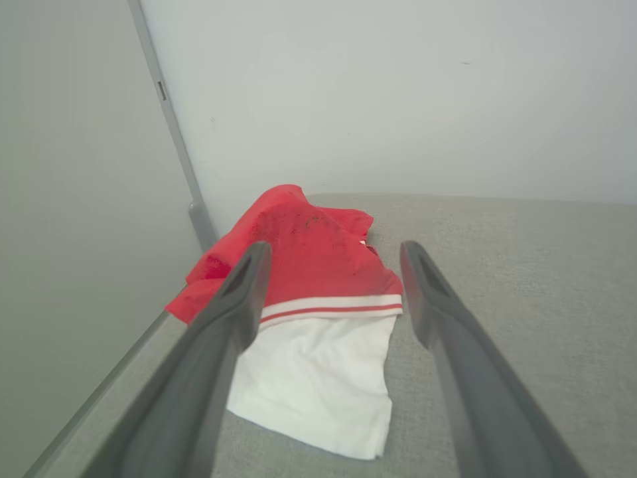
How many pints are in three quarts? There are six pints in three quarts.
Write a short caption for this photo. A crumpled two-tone piece of fabric lies between the fingers of a gripper.
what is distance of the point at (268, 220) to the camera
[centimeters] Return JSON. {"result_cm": 24.5}
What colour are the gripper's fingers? Dark grey
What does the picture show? A gripper's two dark fingers frame a red and white cloth item lying on a grey surface, with pale panels behind and to the left.
